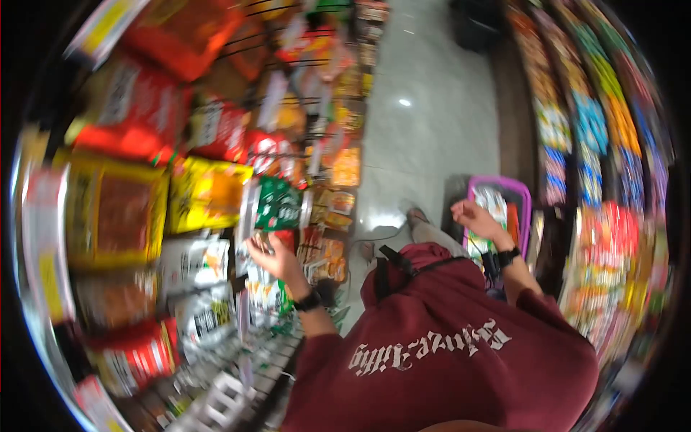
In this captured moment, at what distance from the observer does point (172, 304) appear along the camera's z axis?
35.7cm

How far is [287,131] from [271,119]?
18.24 inches

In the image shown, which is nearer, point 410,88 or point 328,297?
point 328,297

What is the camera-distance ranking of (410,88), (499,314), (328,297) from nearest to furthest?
(499,314), (328,297), (410,88)

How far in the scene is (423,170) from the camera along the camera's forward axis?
141.2cm

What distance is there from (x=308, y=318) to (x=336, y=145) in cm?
85.4

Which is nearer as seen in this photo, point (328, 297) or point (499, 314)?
point (499, 314)

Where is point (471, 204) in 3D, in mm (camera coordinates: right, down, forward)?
(319, -29, 497)

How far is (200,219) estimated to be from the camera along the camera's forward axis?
0.446 meters

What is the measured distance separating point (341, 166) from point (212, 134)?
88.2cm

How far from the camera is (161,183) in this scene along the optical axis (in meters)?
0.299

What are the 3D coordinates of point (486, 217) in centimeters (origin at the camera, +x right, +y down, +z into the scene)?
(33.4, 0.4, 45.0)

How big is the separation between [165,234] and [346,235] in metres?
1.032

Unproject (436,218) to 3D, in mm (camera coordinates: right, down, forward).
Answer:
(586, 22, 1356)

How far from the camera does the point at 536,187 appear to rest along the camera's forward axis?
83.3 centimetres

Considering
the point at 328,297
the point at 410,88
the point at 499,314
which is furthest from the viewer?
the point at 410,88

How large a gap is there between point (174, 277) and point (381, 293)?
523 mm

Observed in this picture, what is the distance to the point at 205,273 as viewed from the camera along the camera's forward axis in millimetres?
488

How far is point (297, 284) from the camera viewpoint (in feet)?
1.457

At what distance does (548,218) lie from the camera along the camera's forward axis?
29.91 inches

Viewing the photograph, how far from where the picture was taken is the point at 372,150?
1.449 m

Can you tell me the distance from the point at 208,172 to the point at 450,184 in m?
1.366
